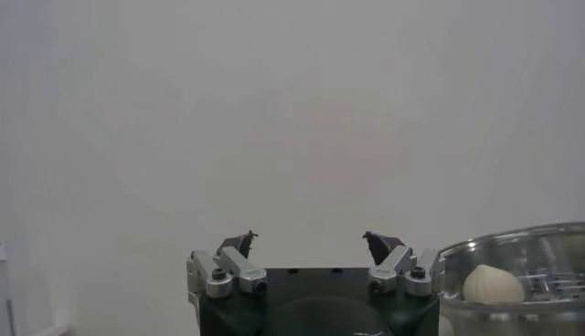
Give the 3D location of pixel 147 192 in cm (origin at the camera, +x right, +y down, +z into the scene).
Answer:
(-30.9, 4.8, 63.2)

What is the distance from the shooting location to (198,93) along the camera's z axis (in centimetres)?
62.4

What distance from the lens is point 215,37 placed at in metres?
0.614

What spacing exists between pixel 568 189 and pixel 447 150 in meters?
0.261

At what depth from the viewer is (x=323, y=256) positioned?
64.4cm

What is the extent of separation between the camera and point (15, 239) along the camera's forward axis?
0.626m

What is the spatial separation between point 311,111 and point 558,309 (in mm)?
489

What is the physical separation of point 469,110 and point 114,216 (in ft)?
2.541

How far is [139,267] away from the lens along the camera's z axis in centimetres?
63.6

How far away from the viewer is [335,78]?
2.060 feet

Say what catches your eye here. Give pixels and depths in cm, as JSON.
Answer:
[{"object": "steamer", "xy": [526, 251], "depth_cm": 46.8}]

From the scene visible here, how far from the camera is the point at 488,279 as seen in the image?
0.433 m

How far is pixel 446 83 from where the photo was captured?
2.031 ft

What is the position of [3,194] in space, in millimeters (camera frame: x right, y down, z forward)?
(-605, 53, 620)

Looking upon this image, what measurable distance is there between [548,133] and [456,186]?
213mm
